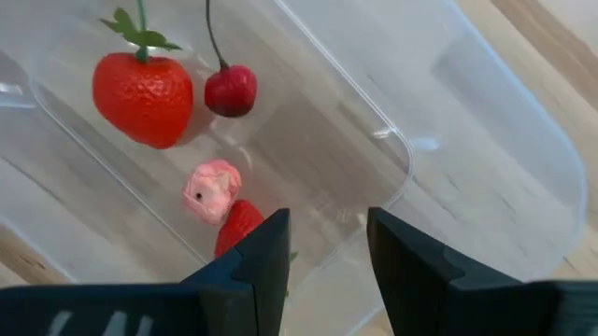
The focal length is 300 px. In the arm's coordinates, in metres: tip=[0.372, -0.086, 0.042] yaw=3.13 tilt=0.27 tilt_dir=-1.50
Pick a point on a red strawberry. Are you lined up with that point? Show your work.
Red strawberry: pixel (246, 218)
Where the gripper would land: (326, 194)
Gap right in the image ≈ -0.040 m
Gap up in the image ≈ -0.008 m
Image right, in the arm's axes = (cos(yaw), sin(yaw)) = (cos(3.13), sin(3.13)) = (-1.000, 0.012)
Image up, in the arm's axes = (-sin(yaw), cos(yaw)) = (-0.012, -1.000)
Move = gap right * image right + gap up * image up = -0.040 * (-1.000, 0.012) + (-0.008) * (-0.012, -1.000) = (0.040, 0.008) m
New position = tip + move = (0.372, -0.086) + (0.040, 0.008) = (0.412, -0.078) m
Length of the move = sqrt(0.040^2 + 0.008^2) = 0.041 m
Lined up (within 0.02 m)? 0.041 >= 0.02, so no
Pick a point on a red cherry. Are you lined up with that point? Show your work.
Red cherry: pixel (231, 85)
Where the gripper would land: (326, 194)
Gap right in the image ≈ -0.046 m
Gap up in the image ≈ 0.054 m
Image right, in the arm's axes = (cos(yaw), sin(yaw)) = (cos(3.13), sin(3.13)) = (-1.000, 0.012)
Image up, in the arm's axes = (-sin(yaw), cos(yaw)) = (-0.012, -1.000)
Move = gap right * image right + gap up * image up = -0.046 * (-1.000, 0.012) + 0.054 * (-0.012, -1.000) = (0.045, -0.055) m
New position = tip + move = (0.372, -0.086) + (0.045, -0.055) = (0.417, -0.141) m
Length of the move = sqrt(0.045^2 + (-0.055)^2) = 0.071 m
Lined up (within 0.02 m)? 0.071 >= 0.02, so no
